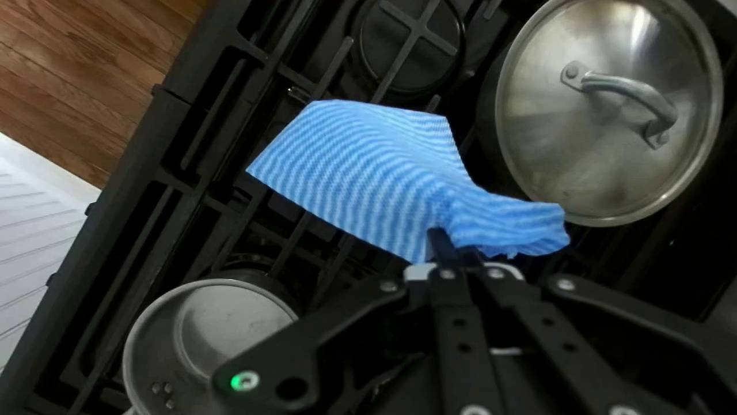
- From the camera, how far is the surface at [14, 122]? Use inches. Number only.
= 48.3
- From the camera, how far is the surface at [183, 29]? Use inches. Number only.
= 48.6
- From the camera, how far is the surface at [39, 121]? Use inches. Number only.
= 48.6
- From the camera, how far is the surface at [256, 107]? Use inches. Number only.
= 15.9
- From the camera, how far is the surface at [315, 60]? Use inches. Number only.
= 17.2
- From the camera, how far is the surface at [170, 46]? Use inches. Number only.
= 48.8
